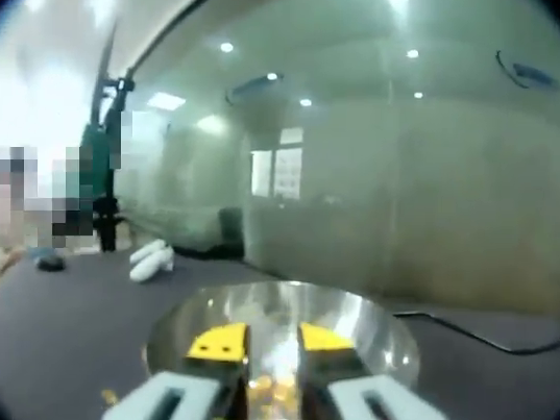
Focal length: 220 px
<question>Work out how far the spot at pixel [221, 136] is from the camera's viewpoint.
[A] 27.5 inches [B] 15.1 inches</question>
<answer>A</answer>
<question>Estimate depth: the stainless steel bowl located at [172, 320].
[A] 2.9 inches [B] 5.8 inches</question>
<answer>B</answer>
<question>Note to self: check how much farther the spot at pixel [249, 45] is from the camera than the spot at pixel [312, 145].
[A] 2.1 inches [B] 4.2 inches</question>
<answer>B</answer>
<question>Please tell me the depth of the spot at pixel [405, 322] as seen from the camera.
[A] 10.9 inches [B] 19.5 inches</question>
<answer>A</answer>
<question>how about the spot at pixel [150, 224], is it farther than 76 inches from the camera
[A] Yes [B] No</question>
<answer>B</answer>
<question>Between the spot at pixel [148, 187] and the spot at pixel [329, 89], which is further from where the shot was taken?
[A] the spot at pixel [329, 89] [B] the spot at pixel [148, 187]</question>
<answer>B</answer>
